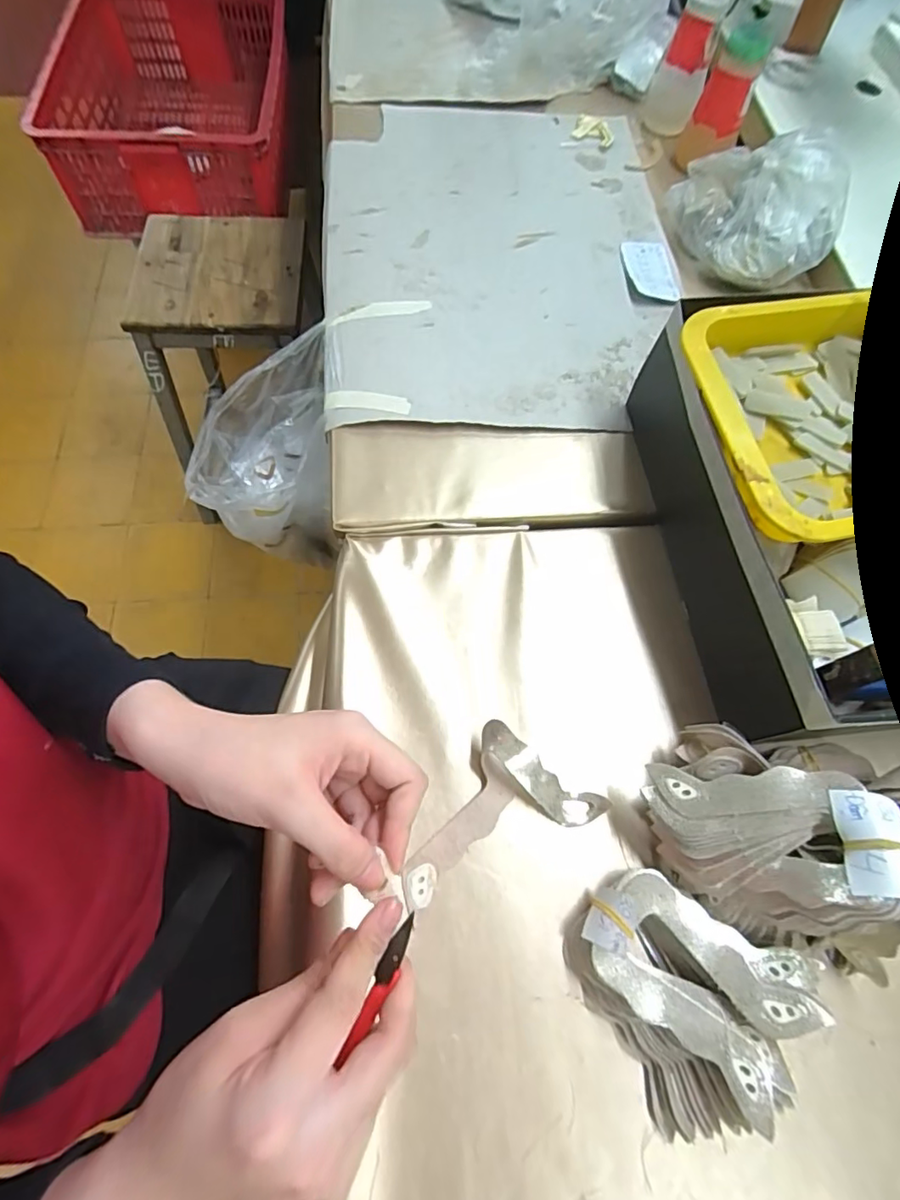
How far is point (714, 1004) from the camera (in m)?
0.294
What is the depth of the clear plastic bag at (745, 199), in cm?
56.9
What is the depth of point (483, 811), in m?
0.350
